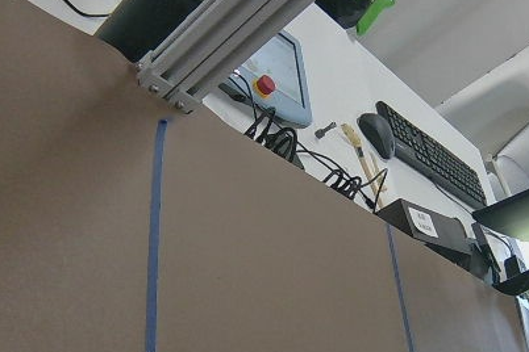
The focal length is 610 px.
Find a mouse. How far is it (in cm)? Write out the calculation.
Pixel: (374, 126)
Endpoints: (364, 113), (394, 153)
Size in the image = sqrt((394 - 364)**2 + (153 - 113)**2) = 50 px
True size ~ 10.4 cm
Distance from the camera = focal length * true size / size in the image = 610 * 10.4 / 50 = 126.9 cm
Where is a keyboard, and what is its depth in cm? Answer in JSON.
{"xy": [421, 153], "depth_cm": 140.7}
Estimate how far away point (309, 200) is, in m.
0.77
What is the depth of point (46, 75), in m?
0.53
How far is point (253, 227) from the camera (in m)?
0.66
